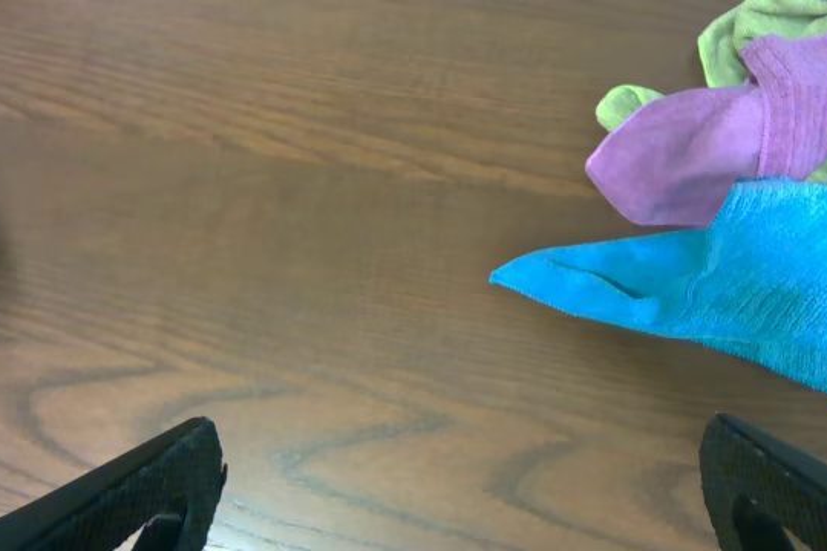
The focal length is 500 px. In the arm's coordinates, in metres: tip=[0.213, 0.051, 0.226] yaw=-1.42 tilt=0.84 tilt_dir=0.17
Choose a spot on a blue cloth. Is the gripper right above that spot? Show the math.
Blue cloth: at (764, 299)
Going straight down, the gripper lands at: (460, 480)
Error right in the picture ≈ 0.206 m
Error up in the picture ≈ 0.114 m
Picture right, in the arm's axes = (cos(yaw), sin(yaw)) = (cos(-1.42), sin(-1.42)) = (0.150, -0.989)
Picture up, in the arm's axes = (-sin(yaw), cos(yaw)) = (0.989, 0.150)
Move = error right × picture right + error up × picture up = 0.206 × (0.150, -0.989) + 0.114 × (0.989, 0.150) = (0.144, -0.187) m
Target = tip + move = (0.213, 0.051) + (0.144, -0.187) = (0.357, -0.136) m
Distance to move = √(0.144² + (-0.187)²) = 0.236 m
Lined up (within 0.02 m)? 0.236 ≥ 0.02, so no
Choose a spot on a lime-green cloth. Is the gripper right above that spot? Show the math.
Lime-green cloth: at (764, 37)
Going straight down, the gripper lands at: (460, 480)
Error right in the picture ≈ 0.223 m
Error up in the picture ≈ 0.302 m
Picture right, in the arm's axes = (cos(yaw), sin(yaw)) = (cos(-1.42), sin(-1.42)) = (0.150, -0.989)
Picture up, in the arm's axes = (-sin(yaw), cos(yaw)) = (0.989, 0.150)
Move = error right × picture right + error up × picture up = 0.223 × (0.150, -0.989) + 0.302 × (0.989, 0.150) = (0.332, -0.175) m
Target = tip + move = (0.213, 0.051) + (0.332, -0.175) = (0.545, -0.124) m
Distance to move = √(0.332² + (-0.175)²) = 0.375 m
Lined up (within 0.02 m)? 0.375 ≥ 0.02, so no
